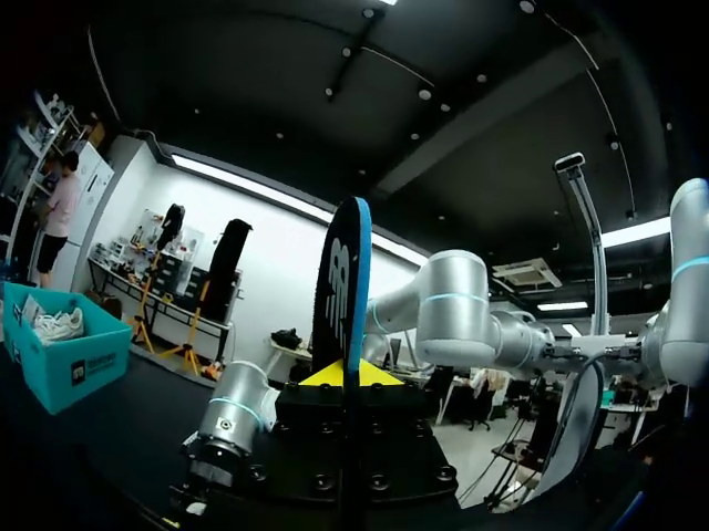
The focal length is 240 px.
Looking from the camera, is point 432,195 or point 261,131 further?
point 432,195

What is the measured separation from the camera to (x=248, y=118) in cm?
247.8

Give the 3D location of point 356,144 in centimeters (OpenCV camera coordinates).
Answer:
(4.6, -162.9, 268.7)

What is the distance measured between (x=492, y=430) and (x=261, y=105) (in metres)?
5.910

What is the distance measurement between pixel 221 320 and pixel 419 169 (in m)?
2.781

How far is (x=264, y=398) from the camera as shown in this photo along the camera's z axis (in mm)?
359

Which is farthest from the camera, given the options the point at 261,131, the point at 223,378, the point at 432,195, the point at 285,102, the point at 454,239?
the point at 454,239

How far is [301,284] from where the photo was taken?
3137 mm

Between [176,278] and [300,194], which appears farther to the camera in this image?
[300,194]

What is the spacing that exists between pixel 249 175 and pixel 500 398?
6.133m

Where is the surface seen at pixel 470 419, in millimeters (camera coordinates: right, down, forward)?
(2039, 2576, 3080)

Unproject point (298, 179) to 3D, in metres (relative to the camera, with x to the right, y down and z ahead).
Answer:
(-0.739, -1.256, 2.976)

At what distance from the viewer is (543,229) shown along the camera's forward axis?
2.730 meters

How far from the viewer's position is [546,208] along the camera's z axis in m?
2.314

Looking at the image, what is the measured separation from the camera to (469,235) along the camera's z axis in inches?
150.77

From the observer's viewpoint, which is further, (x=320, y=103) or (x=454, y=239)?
(x=454, y=239)

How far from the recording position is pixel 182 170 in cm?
264.5

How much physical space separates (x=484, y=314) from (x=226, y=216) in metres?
3.326

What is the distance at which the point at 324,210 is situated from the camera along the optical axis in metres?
3.034

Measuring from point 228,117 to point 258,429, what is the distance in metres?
3.639

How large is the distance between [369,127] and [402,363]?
3430mm

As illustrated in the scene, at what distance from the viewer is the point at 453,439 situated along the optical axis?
235.0cm

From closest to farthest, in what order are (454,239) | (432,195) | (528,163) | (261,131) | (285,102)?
(528,163), (285,102), (261,131), (432,195), (454,239)
